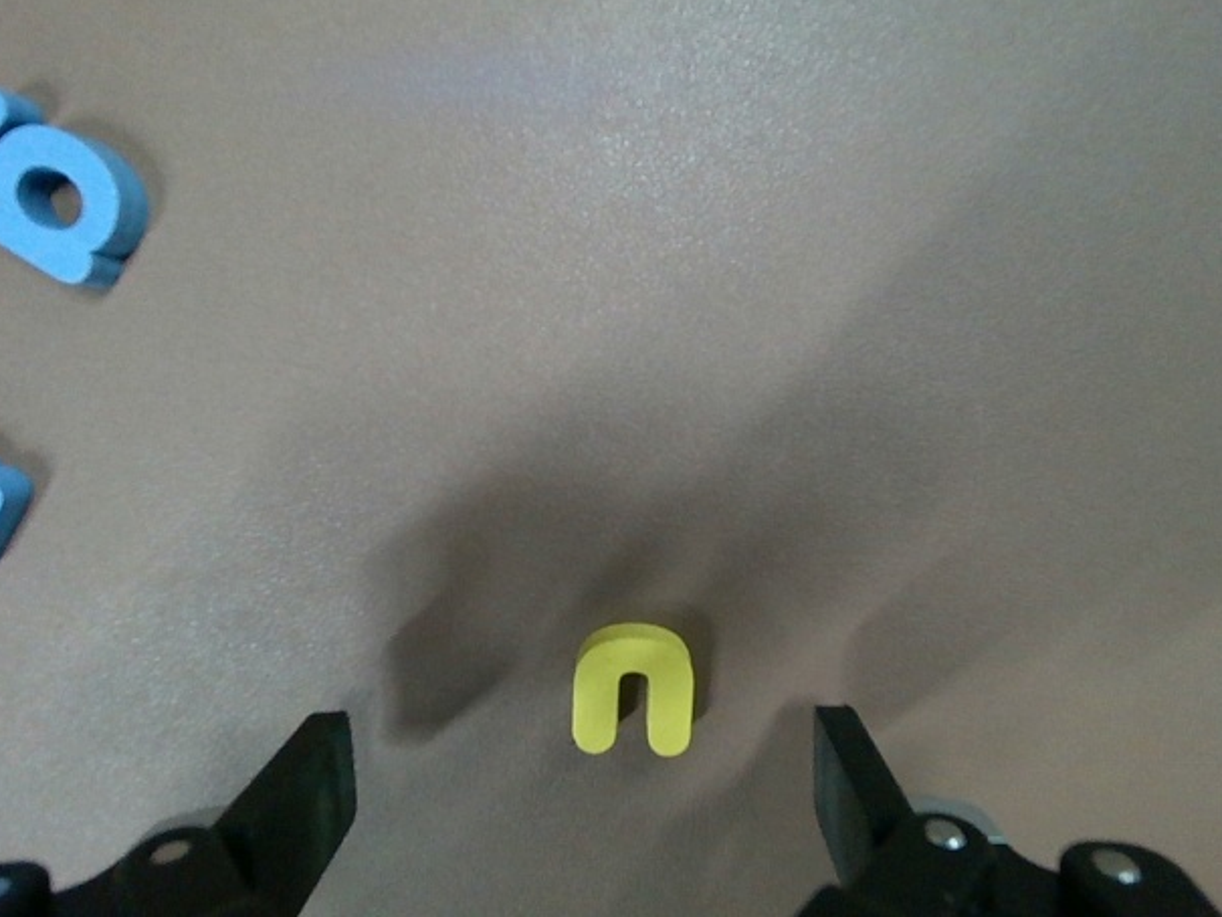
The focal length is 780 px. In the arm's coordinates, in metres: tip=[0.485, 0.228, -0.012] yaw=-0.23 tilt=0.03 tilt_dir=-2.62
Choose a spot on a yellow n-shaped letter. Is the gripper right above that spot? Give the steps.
Yellow n-shaped letter: pixel (621, 649)
Going straight down, the gripper lands at: (585, 719)
Gap right in the image ≈ 0.008 m
Gap up in the image ≈ 0.021 m
Image right, in the arm's axes = (cos(yaw), sin(yaw)) = (cos(-0.23), sin(-0.23)) = (0.974, -0.228)
Image up, in the arm's axes = (-sin(yaw), cos(yaw)) = (0.228, 0.974)
Move = gap right × image right + gap up × image up = 0.008 × (0.974, -0.228) + 0.021 × (0.228, 0.974) = (0.013, 0.019) m
Target = tip + move = (0.485, 0.228) + (0.013, 0.019) = (0.498, 0.247) m
Length of the move = √(0.013² + 0.019²) = 0.023 m
Lined up (within 0.02 m)? 0.023 ≥ 0.02, so no
